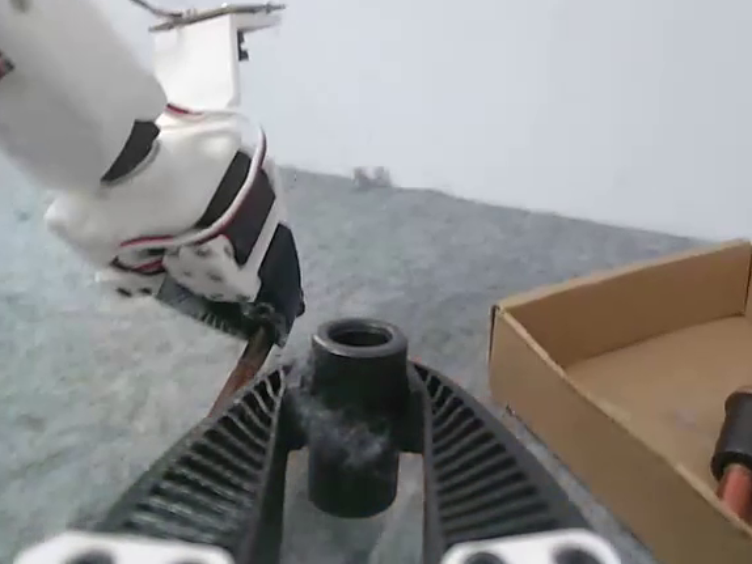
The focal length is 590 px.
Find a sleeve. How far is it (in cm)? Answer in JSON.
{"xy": [355, 414], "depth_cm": 10.7}
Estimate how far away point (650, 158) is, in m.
0.397
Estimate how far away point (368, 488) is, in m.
0.107
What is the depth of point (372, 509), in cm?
10.9
